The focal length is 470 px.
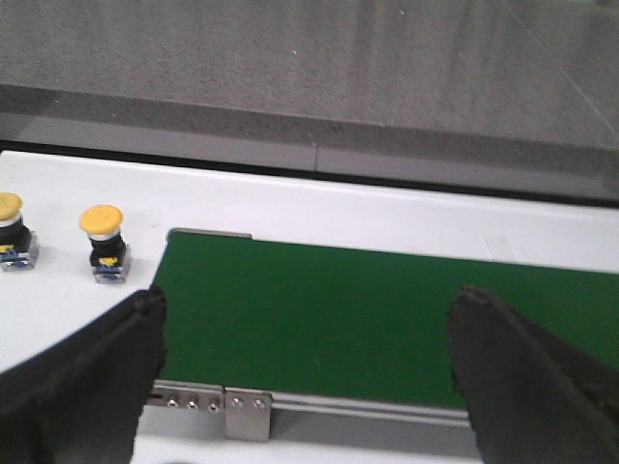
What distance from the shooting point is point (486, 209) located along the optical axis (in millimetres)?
630

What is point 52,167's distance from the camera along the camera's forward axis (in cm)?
61.5

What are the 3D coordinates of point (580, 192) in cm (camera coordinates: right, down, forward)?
(36.2, -2.4, 63.9)

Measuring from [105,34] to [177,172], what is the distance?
0.260m

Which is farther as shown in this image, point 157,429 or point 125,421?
point 157,429

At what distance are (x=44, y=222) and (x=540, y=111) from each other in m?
0.636

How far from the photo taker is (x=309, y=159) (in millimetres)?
628

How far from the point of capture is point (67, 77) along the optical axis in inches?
23.51

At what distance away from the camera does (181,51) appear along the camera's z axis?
0.686 metres

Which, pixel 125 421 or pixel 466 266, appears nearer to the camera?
pixel 125 421

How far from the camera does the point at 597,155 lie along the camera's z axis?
0.591 metres

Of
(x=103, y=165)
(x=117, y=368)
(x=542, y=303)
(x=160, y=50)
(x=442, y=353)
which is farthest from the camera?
(x=160, y=50)

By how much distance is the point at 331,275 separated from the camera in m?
0.426

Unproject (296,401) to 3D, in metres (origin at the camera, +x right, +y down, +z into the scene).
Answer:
(-0.010, 0.136, 0.339)

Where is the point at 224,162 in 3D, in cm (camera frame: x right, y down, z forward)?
(-11.5, -6.4, 64.1)

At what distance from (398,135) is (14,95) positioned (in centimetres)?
47.4

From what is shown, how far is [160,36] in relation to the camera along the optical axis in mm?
722

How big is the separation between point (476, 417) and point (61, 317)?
1.461 feet

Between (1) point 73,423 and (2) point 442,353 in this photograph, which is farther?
(2) point 442,353

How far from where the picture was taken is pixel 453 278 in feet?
1.421

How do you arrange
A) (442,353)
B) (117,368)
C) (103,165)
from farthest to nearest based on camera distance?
(103,165) → (442,353) → (117,368)

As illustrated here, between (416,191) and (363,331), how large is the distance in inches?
12.13

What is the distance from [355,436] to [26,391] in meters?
0.367
